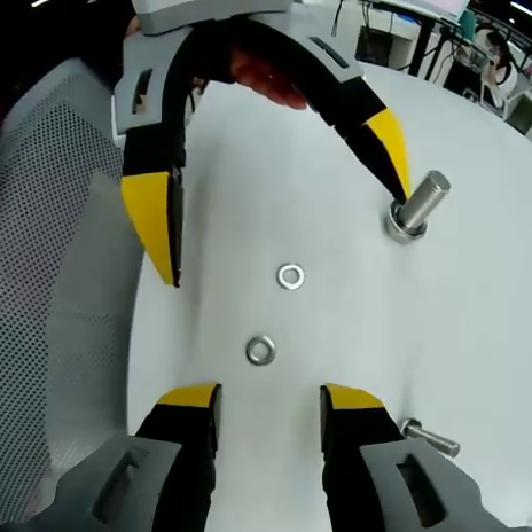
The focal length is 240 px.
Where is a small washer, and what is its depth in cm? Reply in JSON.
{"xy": [260, 341], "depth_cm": 15.7}
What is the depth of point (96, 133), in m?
0.154
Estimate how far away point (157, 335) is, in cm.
16.2
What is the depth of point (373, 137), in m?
0.093
